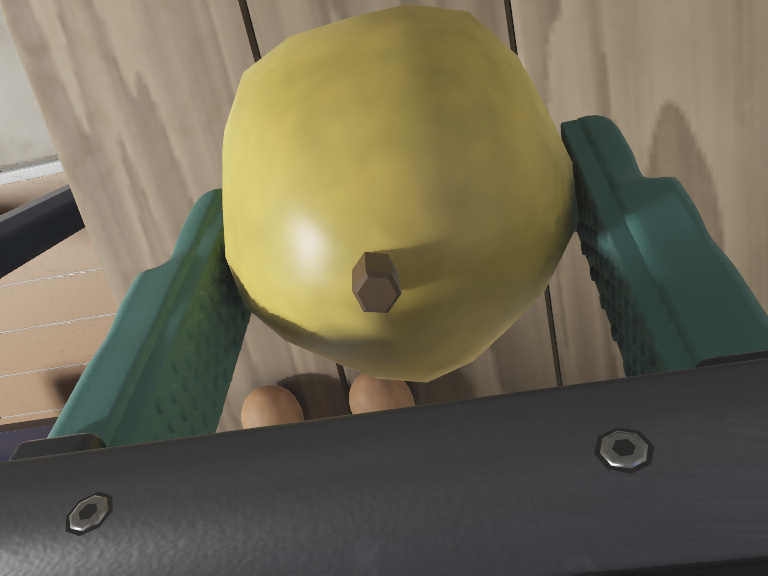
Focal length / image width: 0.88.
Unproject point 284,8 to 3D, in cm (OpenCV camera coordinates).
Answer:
(-5.8, -16.3, 39.8)

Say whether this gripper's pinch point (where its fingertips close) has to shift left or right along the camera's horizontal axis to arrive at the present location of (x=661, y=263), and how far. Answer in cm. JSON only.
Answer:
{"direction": "right", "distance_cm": 3.5}

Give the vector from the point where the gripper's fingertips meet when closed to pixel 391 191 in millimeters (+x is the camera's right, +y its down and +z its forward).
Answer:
(-3, 7, -55)

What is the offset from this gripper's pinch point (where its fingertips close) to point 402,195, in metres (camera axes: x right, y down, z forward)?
(-0.002, 0.008, -0.055)

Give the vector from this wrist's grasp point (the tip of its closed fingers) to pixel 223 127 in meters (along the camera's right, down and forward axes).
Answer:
(-0.105, -0.080, 0.277)

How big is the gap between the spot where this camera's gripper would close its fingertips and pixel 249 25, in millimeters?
300

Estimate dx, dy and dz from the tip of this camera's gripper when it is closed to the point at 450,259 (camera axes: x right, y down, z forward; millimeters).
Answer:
(5, 17, -52)

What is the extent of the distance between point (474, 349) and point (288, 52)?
0.060m

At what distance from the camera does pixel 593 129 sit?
13.2 centimetres

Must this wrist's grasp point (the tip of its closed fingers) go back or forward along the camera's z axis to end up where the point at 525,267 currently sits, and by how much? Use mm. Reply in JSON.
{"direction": "back", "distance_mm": 42}

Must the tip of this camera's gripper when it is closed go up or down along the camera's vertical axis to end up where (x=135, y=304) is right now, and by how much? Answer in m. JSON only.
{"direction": "down", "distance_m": 0.024}

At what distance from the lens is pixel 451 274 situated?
10.0 cm

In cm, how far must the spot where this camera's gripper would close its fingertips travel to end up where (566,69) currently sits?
28.6

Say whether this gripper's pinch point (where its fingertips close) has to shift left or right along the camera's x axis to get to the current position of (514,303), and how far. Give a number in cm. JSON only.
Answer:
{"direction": "right", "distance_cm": 1.7}

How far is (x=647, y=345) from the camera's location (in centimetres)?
8.7

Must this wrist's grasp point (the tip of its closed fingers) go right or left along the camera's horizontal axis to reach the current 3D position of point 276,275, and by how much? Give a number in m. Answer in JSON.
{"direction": "left", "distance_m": 0.021}

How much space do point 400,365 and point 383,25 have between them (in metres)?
0.056

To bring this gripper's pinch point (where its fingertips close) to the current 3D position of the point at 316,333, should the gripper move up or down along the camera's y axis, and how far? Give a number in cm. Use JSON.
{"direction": "down", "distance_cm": 2.8}

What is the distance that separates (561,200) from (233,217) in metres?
0.056

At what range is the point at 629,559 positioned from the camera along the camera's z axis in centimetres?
5.1
